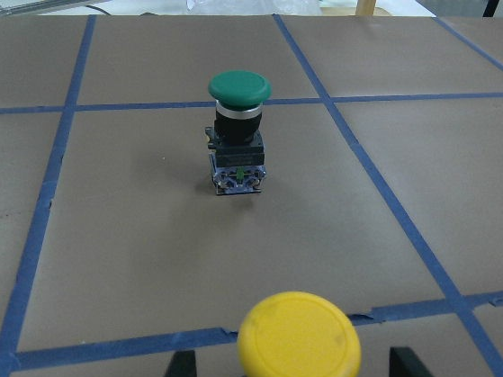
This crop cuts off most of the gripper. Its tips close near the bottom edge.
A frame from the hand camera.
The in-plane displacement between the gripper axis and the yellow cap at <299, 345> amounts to 0.0 inches right and 0.9 inches up.
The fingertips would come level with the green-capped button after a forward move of 4.0 inches.
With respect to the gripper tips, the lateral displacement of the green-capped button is 0.9 inches left.
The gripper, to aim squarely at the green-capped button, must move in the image up.
